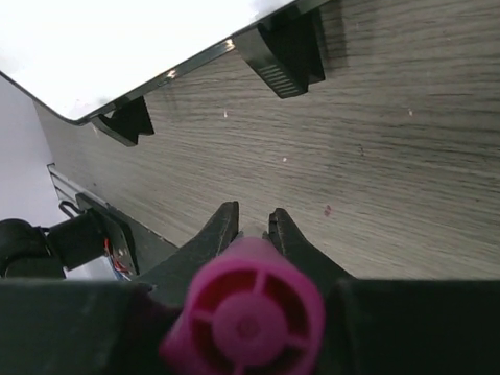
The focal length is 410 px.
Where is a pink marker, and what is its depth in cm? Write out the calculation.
Position in the image: (245, 335)
Edge pixels: (188, 295), (316, 357)
Span in pixels = √((316 − 188)² + (357 − 295)²) = 142 px
Physical span ≈ 1.7 cm
Distance from the camera = focal length × physical span / span in pixels = 410 × 1.7 / 142 = 4.9 cm
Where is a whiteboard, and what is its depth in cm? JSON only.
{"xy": [88, 4], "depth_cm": 17.6}
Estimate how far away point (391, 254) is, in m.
0.17
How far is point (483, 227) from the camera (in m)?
0.13
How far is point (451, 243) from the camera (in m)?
0.15
